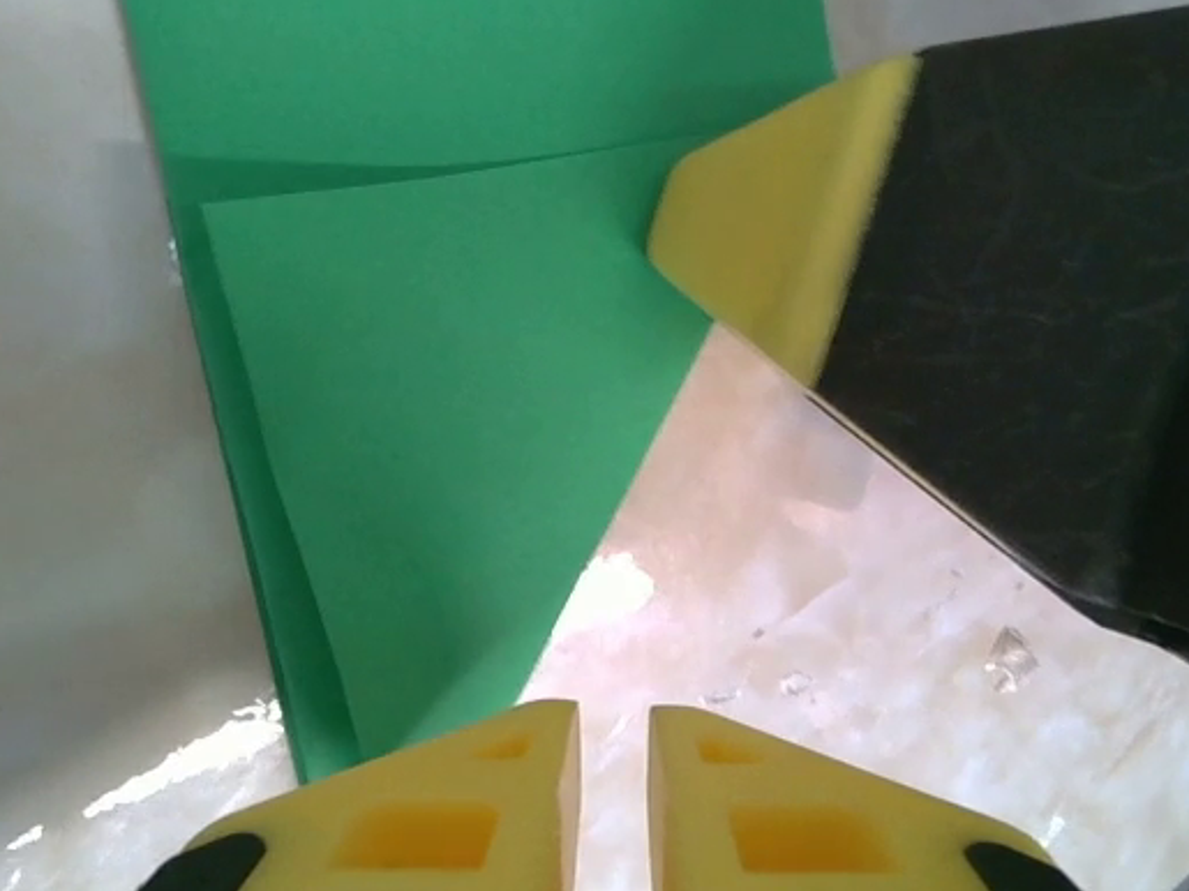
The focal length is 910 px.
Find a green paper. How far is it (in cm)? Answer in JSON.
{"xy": [465, 423], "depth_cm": 11.6}
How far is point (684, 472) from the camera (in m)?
0.136
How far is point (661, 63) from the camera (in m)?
0.124
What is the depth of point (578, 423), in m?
0.125
